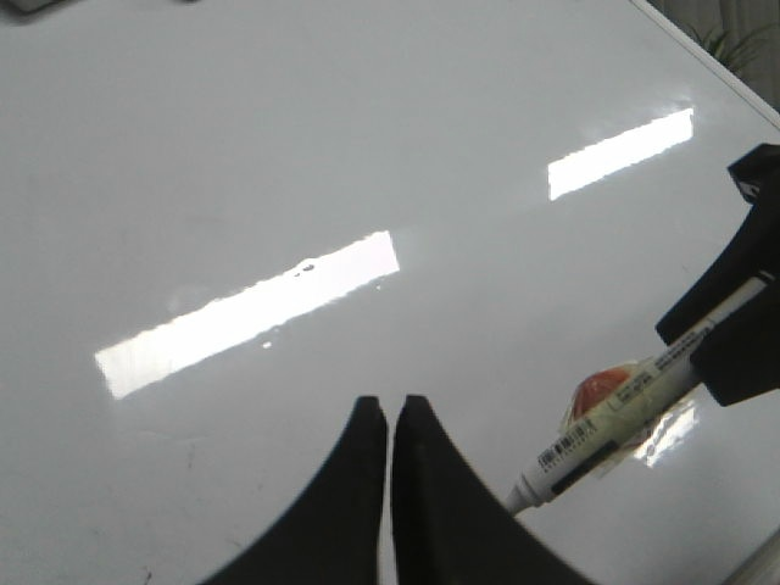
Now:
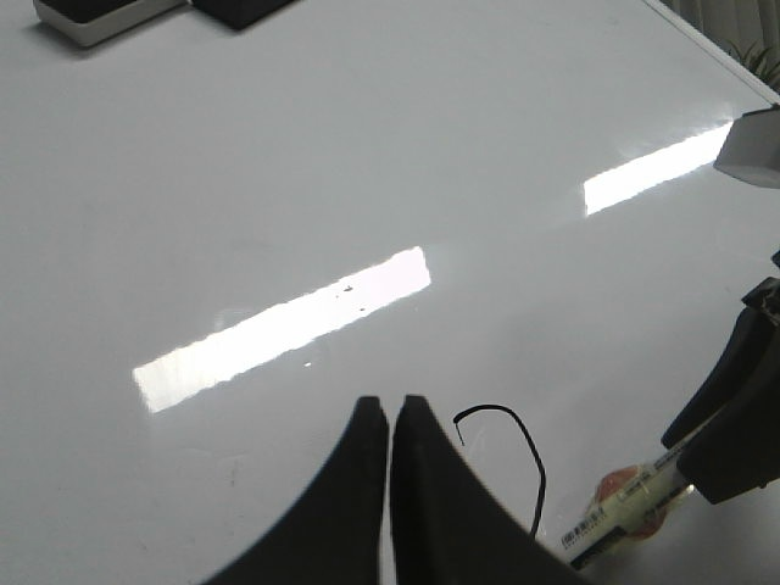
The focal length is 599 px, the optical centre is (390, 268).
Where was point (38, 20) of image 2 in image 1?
out of view
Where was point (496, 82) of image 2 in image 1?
[464, 60]
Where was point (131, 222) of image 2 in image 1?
[82, 199]
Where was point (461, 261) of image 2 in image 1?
[427, 242]
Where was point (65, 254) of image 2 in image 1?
[11, 232]
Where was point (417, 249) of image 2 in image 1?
[386, 233]
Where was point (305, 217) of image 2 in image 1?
[268, 196]
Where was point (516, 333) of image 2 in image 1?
[481, 315]
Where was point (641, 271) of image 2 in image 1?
[605, 253]
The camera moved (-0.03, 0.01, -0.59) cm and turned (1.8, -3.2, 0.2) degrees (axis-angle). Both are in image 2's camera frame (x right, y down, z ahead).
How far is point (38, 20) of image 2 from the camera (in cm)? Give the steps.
In image 1: out of view, so can't triangulate
Depth by eye ≈ 45.2 cm
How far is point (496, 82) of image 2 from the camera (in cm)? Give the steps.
In image 1: (464, 60)
Lens distortion: small
Without the rotation = (464, 60) rotated by (-1.8, 3.2, -0.2) degrees = (497, 79)
Shift in y = 79 - 82 = -3 px, too small to triangulate
Depth by eye ≈ 51.2 cm
